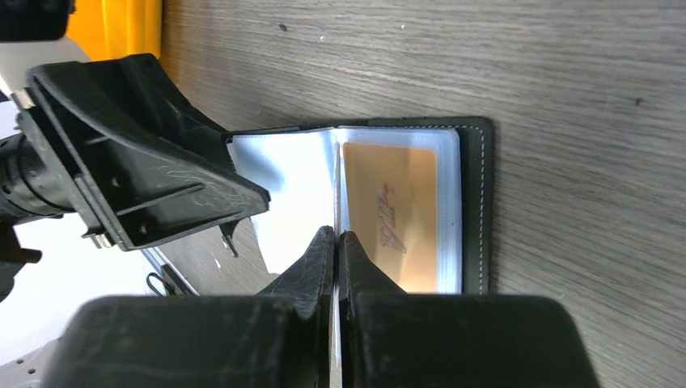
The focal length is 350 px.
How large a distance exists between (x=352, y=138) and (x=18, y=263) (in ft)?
0.798

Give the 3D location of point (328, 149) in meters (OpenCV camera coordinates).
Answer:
(-0.009, -0.024, 0.187)

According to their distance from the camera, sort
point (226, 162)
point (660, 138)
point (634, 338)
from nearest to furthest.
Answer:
1. point (660, 138)
2. point (634, 338)
3. point (226, 162)

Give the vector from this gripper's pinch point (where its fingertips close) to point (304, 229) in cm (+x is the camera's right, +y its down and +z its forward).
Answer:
(-2.2, 0.4, 6.7)

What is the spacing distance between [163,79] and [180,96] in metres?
0.014

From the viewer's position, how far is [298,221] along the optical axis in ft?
0.713

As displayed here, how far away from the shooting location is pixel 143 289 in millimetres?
761

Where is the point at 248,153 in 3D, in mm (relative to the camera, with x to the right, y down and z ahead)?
(-59, -25, 215)

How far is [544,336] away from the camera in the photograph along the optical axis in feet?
0.104

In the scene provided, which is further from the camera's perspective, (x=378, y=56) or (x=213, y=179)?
(x=213, y=179)

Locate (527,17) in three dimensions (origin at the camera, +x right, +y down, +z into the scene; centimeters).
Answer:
(5.7, -5.6, 10.9)

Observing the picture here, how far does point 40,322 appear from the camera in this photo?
0.647m

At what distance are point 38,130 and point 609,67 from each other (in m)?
0.234

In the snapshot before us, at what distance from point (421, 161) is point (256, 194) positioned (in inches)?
3.44

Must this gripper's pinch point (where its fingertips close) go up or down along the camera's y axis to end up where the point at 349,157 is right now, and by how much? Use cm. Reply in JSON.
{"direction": "up", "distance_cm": 3.6}

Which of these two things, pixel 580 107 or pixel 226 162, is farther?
pixel 226 162

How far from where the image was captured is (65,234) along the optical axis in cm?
62.1

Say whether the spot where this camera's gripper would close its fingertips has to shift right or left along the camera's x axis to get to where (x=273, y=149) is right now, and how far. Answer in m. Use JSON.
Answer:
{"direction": "left", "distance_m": 0.040}

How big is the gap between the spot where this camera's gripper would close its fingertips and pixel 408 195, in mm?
39

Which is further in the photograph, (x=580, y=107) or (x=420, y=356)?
(x=580, y=107)

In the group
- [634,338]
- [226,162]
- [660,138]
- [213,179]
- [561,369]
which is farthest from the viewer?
[226,162]

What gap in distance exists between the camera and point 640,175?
10.1 cm

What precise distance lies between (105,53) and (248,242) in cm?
19.6

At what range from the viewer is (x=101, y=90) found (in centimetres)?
17.6

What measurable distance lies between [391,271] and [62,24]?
0.228 m

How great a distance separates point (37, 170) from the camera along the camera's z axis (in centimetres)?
19.4

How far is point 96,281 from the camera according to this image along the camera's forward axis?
2.276 ft
